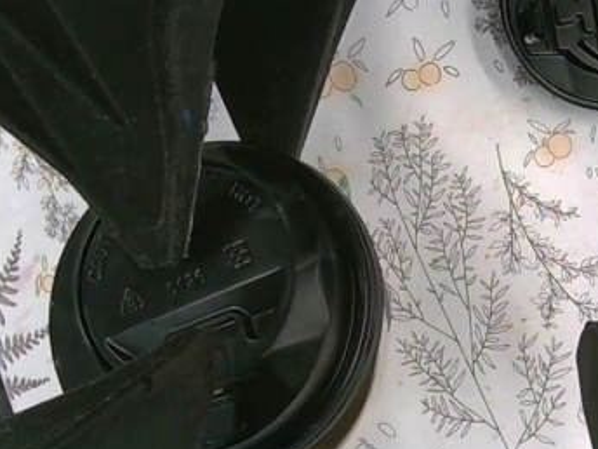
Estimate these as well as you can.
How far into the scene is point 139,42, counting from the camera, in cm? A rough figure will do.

12cm

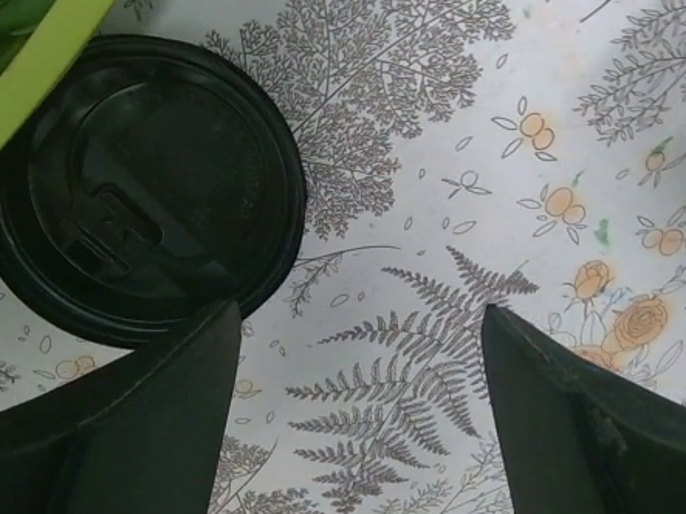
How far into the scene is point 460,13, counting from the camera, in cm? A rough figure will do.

21cm

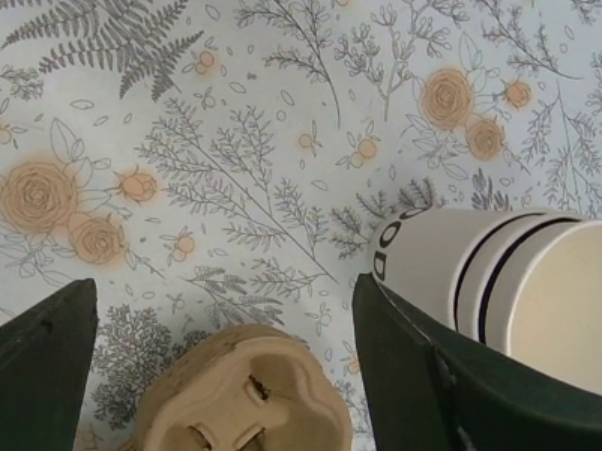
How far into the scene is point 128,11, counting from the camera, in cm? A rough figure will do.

32cm

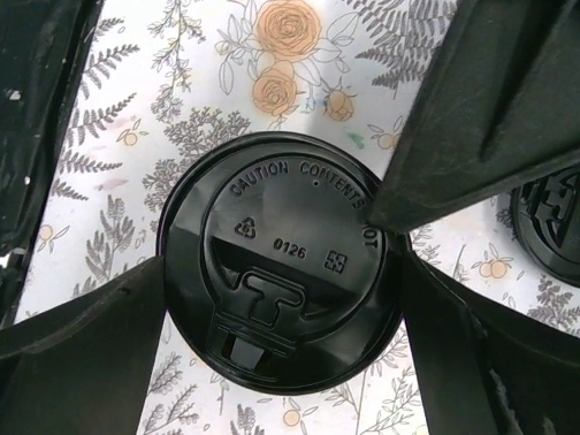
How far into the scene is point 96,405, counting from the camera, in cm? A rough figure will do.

10cm

